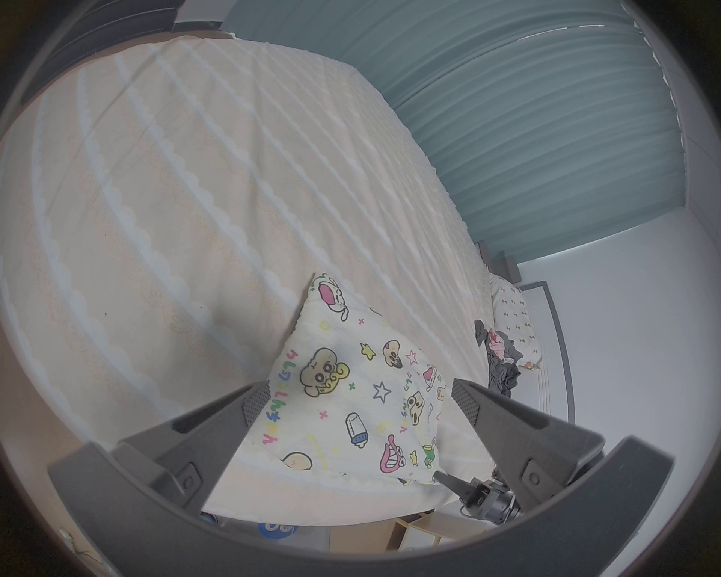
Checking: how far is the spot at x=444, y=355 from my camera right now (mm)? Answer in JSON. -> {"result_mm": 441}
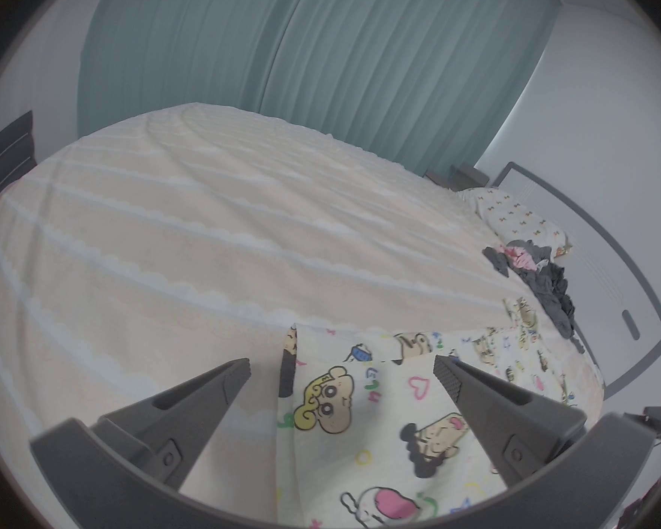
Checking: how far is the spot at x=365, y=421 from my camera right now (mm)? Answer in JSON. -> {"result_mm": 112}
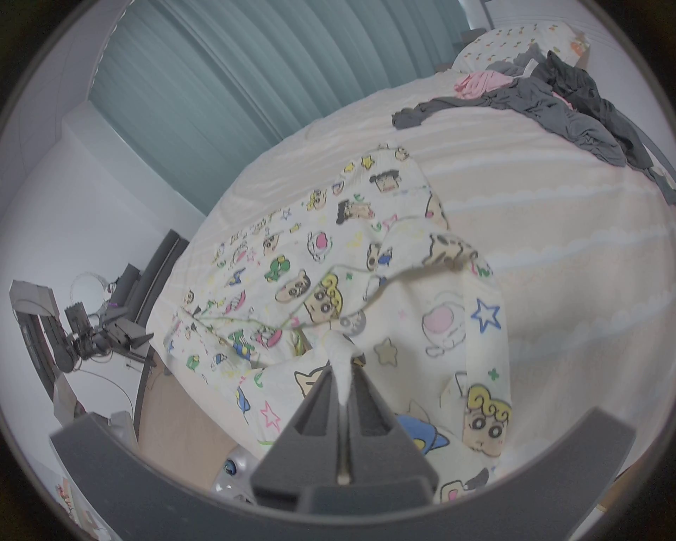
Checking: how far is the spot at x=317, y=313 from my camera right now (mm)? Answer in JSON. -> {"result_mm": 172}
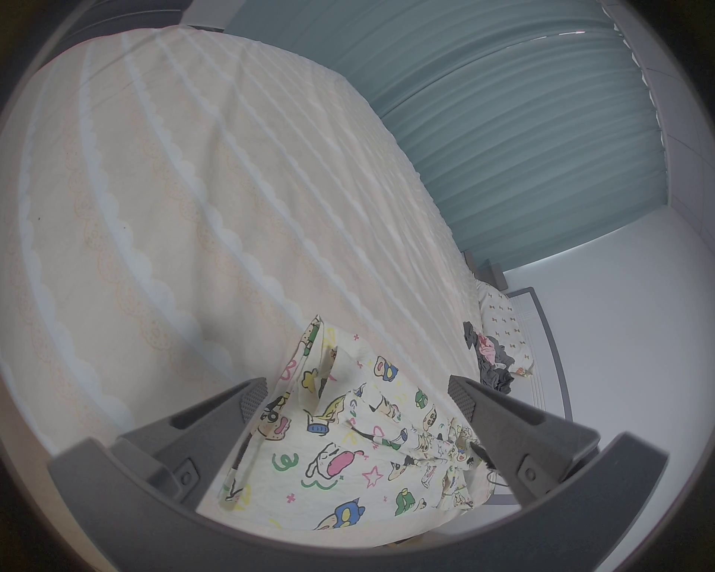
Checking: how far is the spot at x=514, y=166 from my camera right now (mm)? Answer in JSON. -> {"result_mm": 980}
